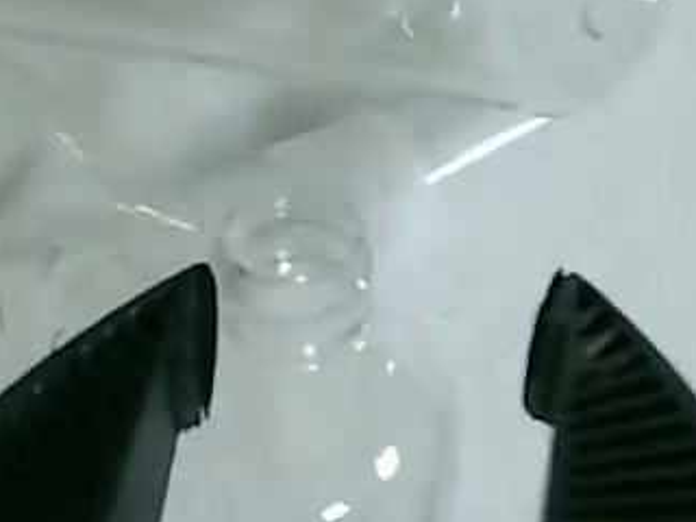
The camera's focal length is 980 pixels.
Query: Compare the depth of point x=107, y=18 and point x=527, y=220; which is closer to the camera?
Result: It's point x=107, y=18.
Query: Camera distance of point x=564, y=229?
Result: That's 18.8 centimeters.
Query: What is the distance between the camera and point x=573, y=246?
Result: About 19.0 centimeters.
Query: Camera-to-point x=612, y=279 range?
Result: I'd say 19.4 centimeters.
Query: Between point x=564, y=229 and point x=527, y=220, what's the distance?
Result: Just about 0.8 centimeters.
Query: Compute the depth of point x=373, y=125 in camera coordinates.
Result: 17.1 centimeters.
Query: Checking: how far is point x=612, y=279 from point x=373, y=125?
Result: Looks like 5.9 centimeters.
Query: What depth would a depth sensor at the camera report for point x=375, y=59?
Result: Roughly 16.6 centimeters from the viewpoint.
